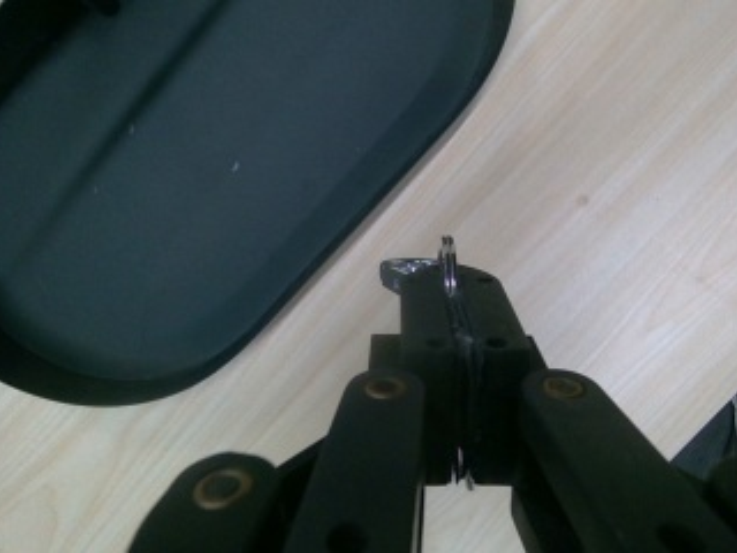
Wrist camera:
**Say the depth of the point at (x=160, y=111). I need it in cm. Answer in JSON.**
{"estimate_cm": 23.3}

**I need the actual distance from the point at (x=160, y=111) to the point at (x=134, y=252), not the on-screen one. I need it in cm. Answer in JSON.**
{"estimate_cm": 6.6}

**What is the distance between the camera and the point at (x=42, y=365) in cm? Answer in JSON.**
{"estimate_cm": 24.5}

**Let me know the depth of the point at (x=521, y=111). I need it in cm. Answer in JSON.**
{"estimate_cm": 24.4}

